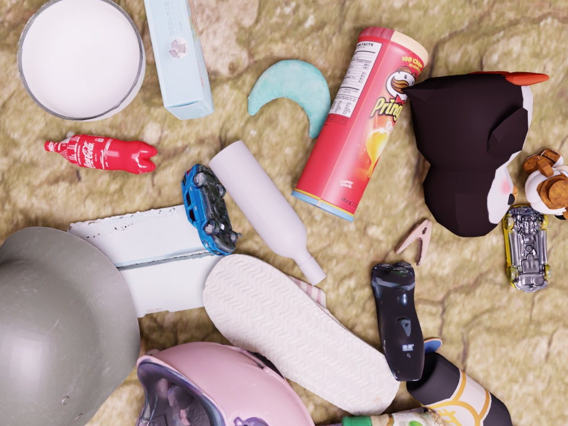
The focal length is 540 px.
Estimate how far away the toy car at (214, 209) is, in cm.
65.5
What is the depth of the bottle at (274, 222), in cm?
66.6
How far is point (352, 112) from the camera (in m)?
0.602
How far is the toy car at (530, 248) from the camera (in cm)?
65.5
